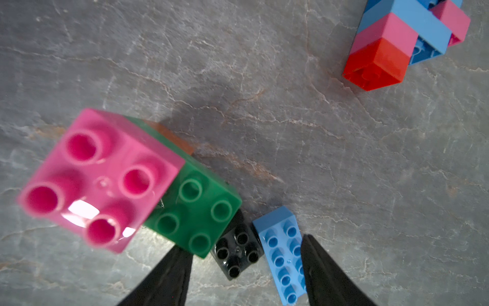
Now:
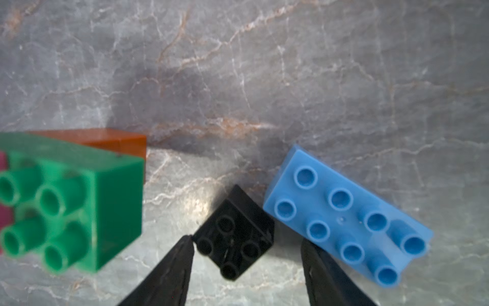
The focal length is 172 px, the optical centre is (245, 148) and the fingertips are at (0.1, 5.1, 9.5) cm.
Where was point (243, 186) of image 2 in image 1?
[250, 212]
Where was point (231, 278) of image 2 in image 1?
[233, 276]
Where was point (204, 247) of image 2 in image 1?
[222, 254]
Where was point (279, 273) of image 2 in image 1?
[248, 277]
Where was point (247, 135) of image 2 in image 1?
[266, 180]
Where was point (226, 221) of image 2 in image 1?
[244, 236]
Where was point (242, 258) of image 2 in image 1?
[244, 263]
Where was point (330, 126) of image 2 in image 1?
[309, 194]
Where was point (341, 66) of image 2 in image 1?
[324, 166]
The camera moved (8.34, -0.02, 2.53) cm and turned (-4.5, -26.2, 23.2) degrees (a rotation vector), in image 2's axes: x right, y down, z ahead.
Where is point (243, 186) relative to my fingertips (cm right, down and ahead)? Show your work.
In image 1: (250, 212)
Lens distortion: small
Without the rotation = (250, 212) rotated by (4.5, 26.2, -23.2) degrees = (360, 181)
Parallax in x = 360 − 243 = 117 px
Pixels from centre = 360 − 245 = 115 px
Depth = (focal length × move right − pixels from centre × move ahead) ÷ parallax = (172 × 8.34 − 115 × 2.53) ÷ 117 = (1434.48 − 290.95) ÷ 117 = 1143.53 ÷ 117 = 9.8 cm
Right of the camera ≈ -0.1 cm
Down from the camera ≈ 2.0 cm
From the fingertips = (right, down, depth) − fingertips = (-0.1, 2.0, 9.8) − (0.1, 5.1, 9.5) = (-0.2, -3.1, 0.3) cm
Is that point where the fingertips would close? no
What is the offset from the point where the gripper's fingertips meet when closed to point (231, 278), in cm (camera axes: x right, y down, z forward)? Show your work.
In image 1: (233, 276)
Lens distortion: small
Without the rotation = (233, 276) rotated by (4.5, 26.2, -23.2) degrees = (368, 250)
Parallax in x = 368 − 231 = 137 px
Pixels from centre = 368 − 245 = 123 px
Depth = (focal length × move right − pixels from centre × move ahead) ÷ parallax = (172 × 8.34 − 123 × 2.53) ÷ 137 = (1434.48 − 311.19) ÷ 137 = 1123.29 ÷ 137 = 8.2 cm
Right of the camera ≈ -0.7 cm
Down from the camera ≈ 5.8 cm
From the fingertips = (right, down, depth) − fingertips = (-0.7, 5.8, 8.2) − (0.1, 5.1, 9.5) = (-0.8, 0.7, -1.3) cm
Is that point where the fingertips would close? yes
